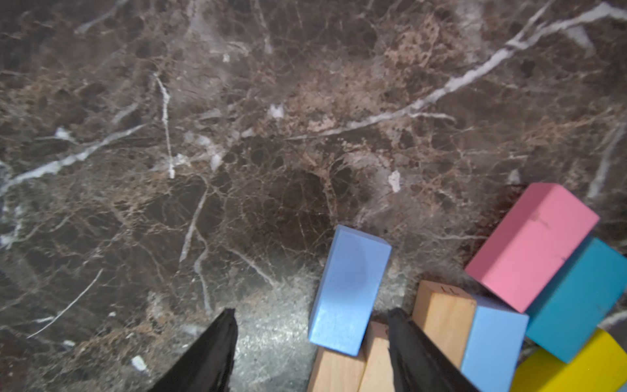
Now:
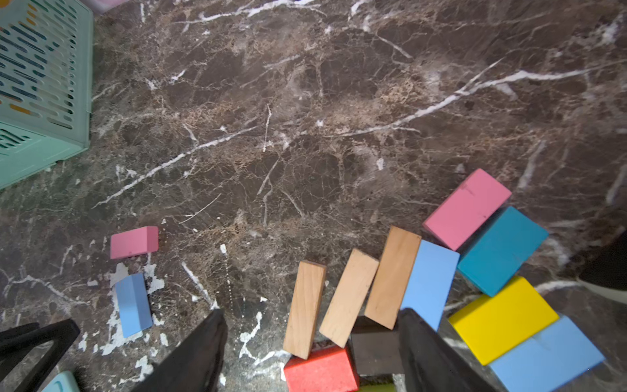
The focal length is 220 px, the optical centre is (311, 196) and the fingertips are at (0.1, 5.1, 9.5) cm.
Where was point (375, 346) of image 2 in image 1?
out of view
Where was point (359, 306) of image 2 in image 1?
out of view
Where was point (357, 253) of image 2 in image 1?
[380, 333]
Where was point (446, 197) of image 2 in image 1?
[498, 226]
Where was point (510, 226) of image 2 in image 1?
[595, 267]
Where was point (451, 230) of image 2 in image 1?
[518, 285]
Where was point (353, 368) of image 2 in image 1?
out of view
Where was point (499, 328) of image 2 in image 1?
out of view
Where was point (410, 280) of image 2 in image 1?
[463, 366]
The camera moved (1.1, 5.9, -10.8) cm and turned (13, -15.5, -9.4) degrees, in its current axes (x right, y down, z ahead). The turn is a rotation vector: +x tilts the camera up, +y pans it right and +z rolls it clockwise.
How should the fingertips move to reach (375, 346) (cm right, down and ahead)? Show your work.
Same point in image 1: out of view, so can't triangulate
Depth by eye ≈ 18.1 cm
Right of the camera ≈ 5.3 cm
Down from the camera ≈ 11.5 cm
Offset = (right, down, depth) - fingertips = (5.3, 11.5, 18.1) - (0.1, 5.1, 9.5) = (5.2, 6.4, 8.6) cm
Would closing now pinch that exact spot? no
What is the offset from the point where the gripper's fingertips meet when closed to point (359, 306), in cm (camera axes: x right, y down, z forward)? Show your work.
Same point in image 1: out of view, so can't triangulate
Depth by eye ≈ 18.8 cm
Right of the camera ≈ 4.1 cm
Down from the camera ≈ 8.8 cm
Offset = (right, down, depth) - fingertips = (4.1, 8.8, 18.8) - (0.1, 5.1, 9.5) = (4.0, 3.7, 9.3) cm
Would closing now pinch that exact spot? no
